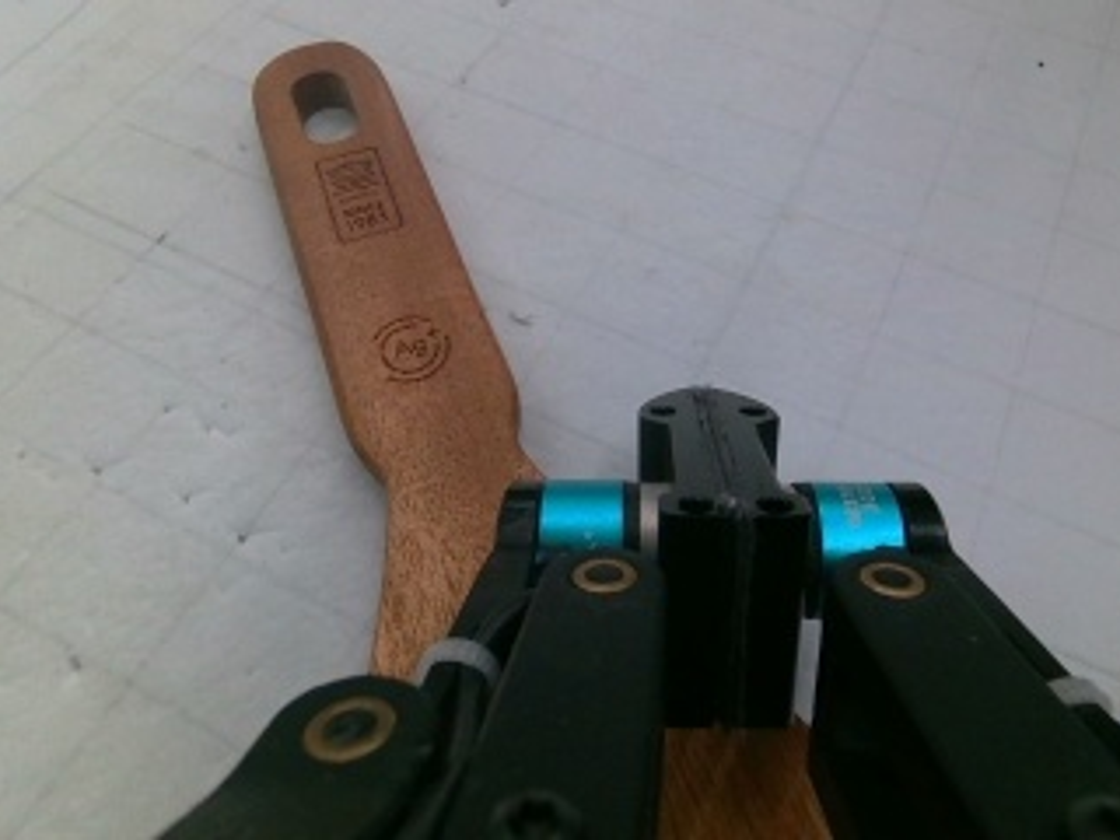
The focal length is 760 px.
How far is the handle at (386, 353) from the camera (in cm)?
11.3
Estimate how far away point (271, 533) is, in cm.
10.8
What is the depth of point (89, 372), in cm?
11.9
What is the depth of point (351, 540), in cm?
10.8
